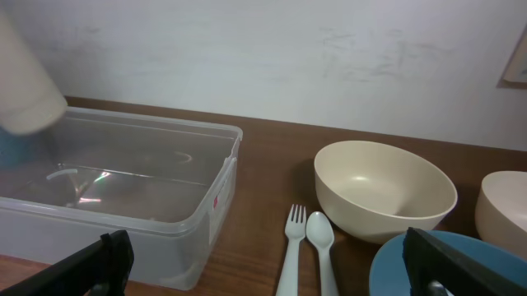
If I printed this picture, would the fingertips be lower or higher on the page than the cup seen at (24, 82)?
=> lower
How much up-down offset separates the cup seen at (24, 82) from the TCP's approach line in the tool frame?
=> 0.018m up
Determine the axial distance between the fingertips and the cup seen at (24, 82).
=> 0.205m
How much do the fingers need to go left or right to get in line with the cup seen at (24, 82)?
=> 0.248m to the left
